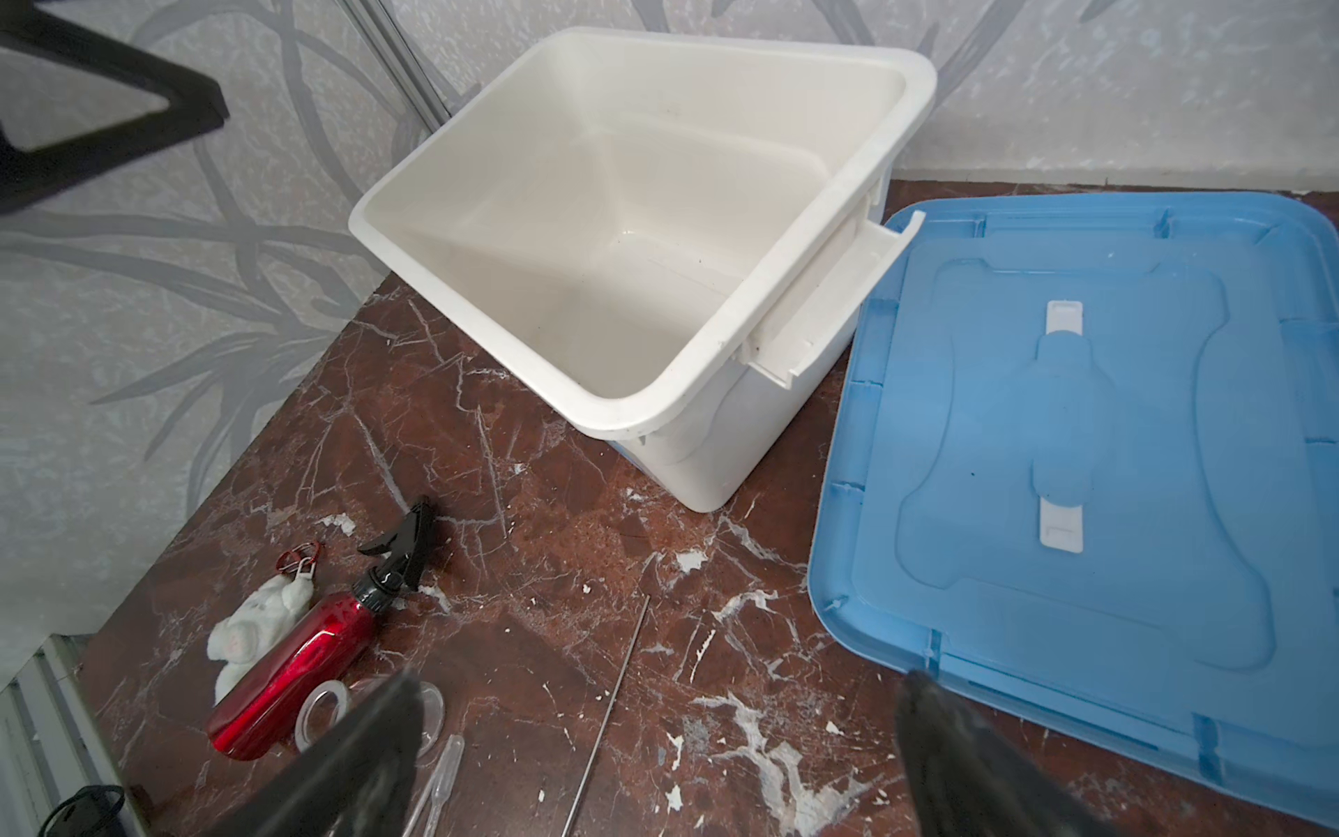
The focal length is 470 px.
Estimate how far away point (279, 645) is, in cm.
34.5
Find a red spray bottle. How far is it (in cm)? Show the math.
Position in the image: (253, 719)
Edge pixels: (309, 612), (357, 656)
Size in pixels = sqrt((357 - 309)^2 + (656 - 612)^2) = 65 px
True size ≈ 4.6 cm
Distance from the camera = focal length * true size / size in pixels = 470 * 4.6 / 65 = 33.3 cm
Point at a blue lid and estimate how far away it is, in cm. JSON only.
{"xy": [1076, 538], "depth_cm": 25.5}
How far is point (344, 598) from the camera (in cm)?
35.8
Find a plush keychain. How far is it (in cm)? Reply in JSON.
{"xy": [272, 608], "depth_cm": 37.2}
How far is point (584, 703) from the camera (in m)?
0.301
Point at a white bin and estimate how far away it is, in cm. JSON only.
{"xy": [630, 219], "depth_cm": 47.9}
